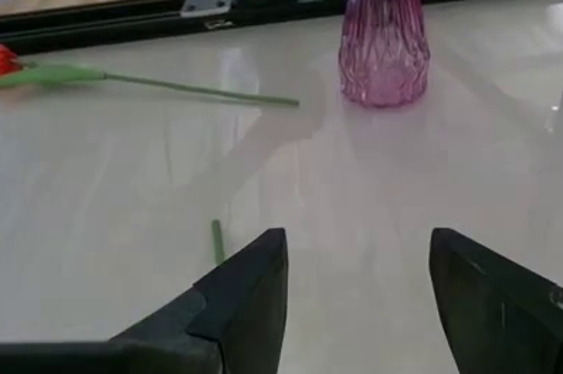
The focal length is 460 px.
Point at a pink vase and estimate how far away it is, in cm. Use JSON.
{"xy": [383, 58], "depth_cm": 31.7}
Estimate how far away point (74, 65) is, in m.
0.406
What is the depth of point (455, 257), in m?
0.089
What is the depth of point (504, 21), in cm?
41.7
